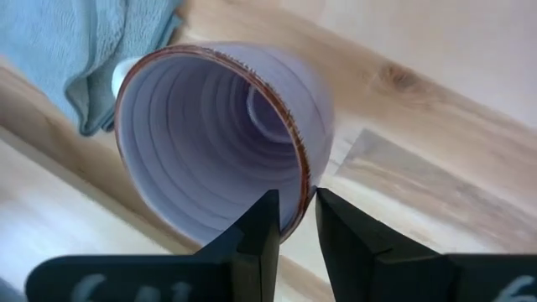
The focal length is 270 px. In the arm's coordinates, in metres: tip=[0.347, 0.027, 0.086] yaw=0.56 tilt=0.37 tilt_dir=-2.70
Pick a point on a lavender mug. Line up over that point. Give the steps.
Lavender mug: at (224, 110)
Where the gripper would land: (296, 201)
Error right in the image ≈ -0.061 m
Error up in the image ≈ 0.027 m
Image right, in the arm's axes = (cos(yaw), sin(yaw)) = (cos(0.56), sin(0.56)) = (0.847, 0.531)
Image up, in the arm's axes = (-sin(yaw), cos(yaw)) = (-0.531, 0.847)
Move = error right * image right + error up * image up = -0.061 * (0.847, 0.531) + 0.027 * (-0.531, 0.847) = (-0.066, -0.010) m
New position = tip + move = (0.347, 0.027) + (-0.066, -0.010) = (0.281, 0.017) m
Length of the move = sqrt((-0.066)^2 + (-0.010)^2) = 0.067 m
Lined up already (within 0.02 m)? 0.067 >= 0.02, so no
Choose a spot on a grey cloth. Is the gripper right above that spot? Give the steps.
Grey cloth: at (68, 38)
Where the gripper would land: (296, 201)
Error right in the image ≈ -0.207 m
Error up in the image ≈ 0.075 m
Image right, in the arm's axes = (cos(yaw), sin(yaw)) = (cos(0.56), sin(0.56)) = (0.847, 0.531)
Image up, in the arm's axes = (-sin(yaw), cos(yaw)) = (-0.531, 0.847)
Move = error right * image right + error up * image up = -0.207 * (0.847, 0.531) + 0.075 * (-0.531, 0.847) = (-0.215, -0.046) m
New position = tip + move = (0.347, 0.027) + (-0.215, -0.046) = (0.132, -0.019) m
Length of the move = sqrt((-0.215)^2 + (-0.046)^2) = 0.220 m
Lined up (within 0.02 m)? 0.220 >= 0.02, so no
